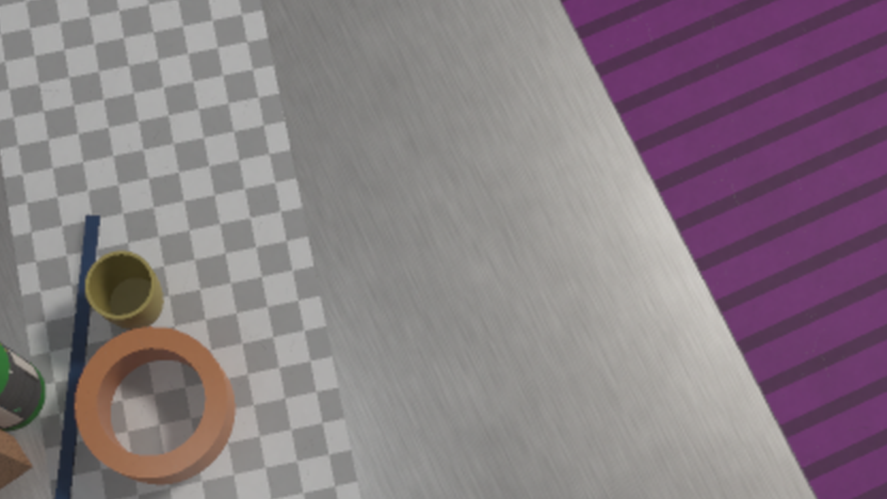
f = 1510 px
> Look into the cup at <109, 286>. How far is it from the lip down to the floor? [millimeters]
Approximately 58 mm.
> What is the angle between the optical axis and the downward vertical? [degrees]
Approximately 14 degrees.
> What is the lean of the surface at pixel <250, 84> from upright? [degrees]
Approximately 90 degrees.
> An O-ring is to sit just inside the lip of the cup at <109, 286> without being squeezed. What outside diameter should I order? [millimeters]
Approximately 44 mm.
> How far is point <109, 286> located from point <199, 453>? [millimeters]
Approximately 152 mm.
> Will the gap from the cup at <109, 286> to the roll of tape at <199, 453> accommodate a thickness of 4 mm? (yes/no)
Yes.
